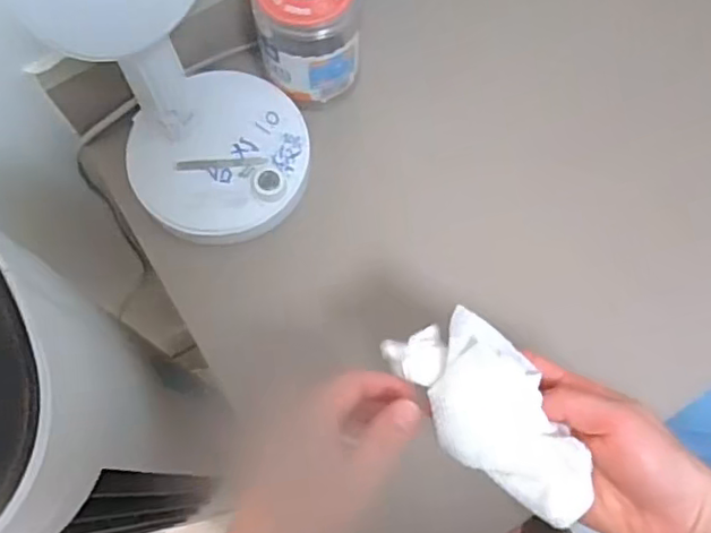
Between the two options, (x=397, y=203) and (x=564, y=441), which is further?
(x=397, y=203)

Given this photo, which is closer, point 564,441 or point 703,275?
point 564,441

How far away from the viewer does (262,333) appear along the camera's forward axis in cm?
58.9

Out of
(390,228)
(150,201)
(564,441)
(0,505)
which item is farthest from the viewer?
(390,228)

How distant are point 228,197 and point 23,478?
0.268 metres

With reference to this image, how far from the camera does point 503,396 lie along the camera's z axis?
372 millimetres

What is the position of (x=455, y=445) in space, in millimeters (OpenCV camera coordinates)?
(55, 98, 382)

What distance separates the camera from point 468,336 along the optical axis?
382mm

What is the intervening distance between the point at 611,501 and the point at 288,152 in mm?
342

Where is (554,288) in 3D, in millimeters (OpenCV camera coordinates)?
(162, 17, 569)

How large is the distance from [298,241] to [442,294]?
0.130 m

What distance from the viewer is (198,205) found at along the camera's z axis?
0.545 metres

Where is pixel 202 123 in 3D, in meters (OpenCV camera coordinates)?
(-0.127, -0.118, 0.564)

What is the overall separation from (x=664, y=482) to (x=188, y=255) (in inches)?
14.71

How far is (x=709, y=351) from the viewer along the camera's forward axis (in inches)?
21.86

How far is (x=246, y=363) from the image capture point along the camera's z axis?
588mm

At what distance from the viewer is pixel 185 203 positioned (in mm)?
546

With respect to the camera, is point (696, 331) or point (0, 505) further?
point (696, 331)

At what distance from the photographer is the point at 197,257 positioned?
0.560m

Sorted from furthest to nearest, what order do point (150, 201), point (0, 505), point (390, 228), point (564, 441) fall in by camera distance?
point (390, 228) → point (150, 201) → point (564, 441) → point (0, 505)

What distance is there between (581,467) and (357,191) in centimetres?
31.5

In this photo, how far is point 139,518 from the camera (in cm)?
53.3

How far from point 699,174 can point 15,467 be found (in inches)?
21.44
